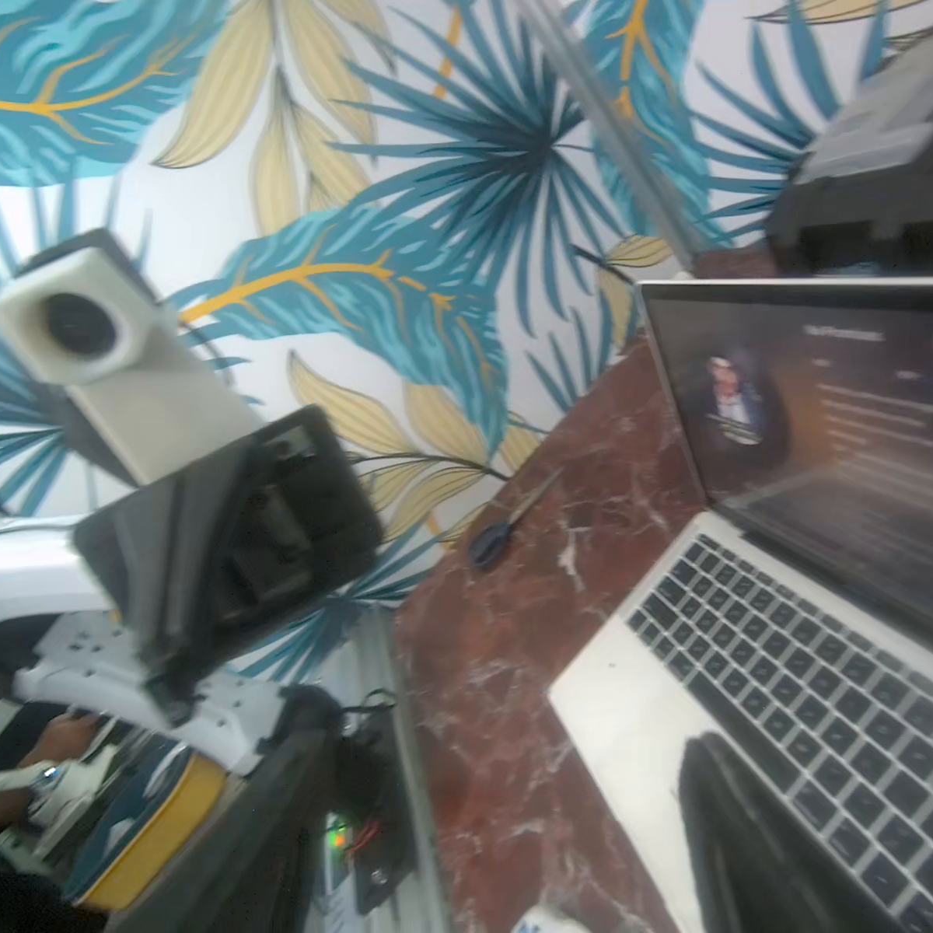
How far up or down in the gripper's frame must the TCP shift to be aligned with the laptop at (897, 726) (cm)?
Down by 16.5 cm

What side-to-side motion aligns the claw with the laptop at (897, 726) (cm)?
Right by 21.9 cm

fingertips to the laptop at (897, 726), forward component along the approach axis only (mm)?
137 mm

